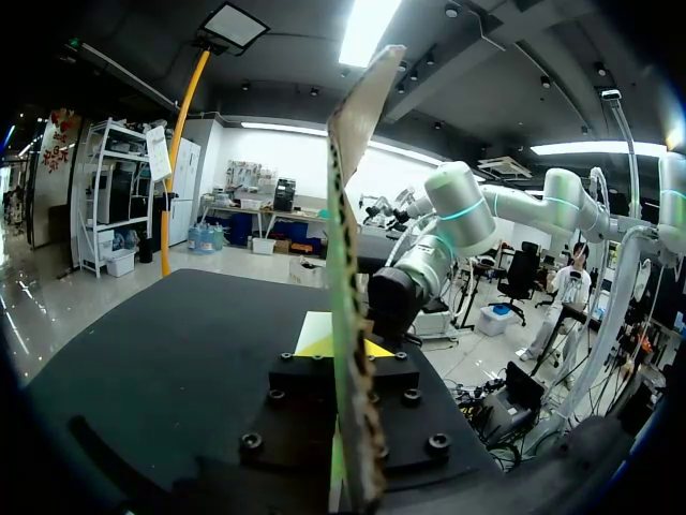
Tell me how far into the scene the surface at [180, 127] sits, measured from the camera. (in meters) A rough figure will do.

0.6 meters.

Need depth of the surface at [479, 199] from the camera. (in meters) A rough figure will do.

0.4 meters.

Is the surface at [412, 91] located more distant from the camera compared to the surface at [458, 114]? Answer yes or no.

No.

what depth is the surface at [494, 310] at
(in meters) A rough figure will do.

2.1 meters.

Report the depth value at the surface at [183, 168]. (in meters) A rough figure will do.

3.1 meters.

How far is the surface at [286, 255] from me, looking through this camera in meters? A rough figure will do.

4.0 meters.

